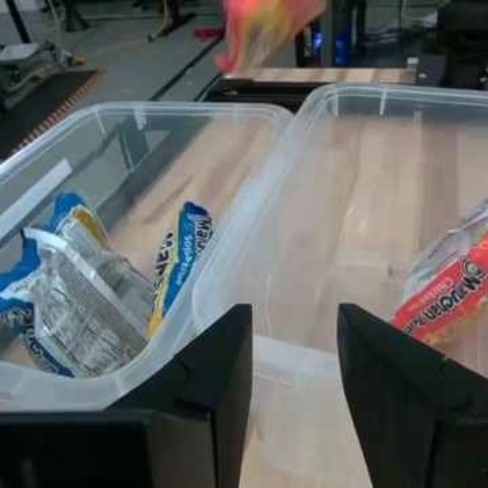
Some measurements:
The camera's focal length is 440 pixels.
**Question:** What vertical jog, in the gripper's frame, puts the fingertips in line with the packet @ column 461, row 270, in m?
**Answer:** down: 0.047 m

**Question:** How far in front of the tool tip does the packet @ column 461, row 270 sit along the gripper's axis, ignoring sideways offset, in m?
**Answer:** 0.145 m

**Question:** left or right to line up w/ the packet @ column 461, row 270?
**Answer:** right

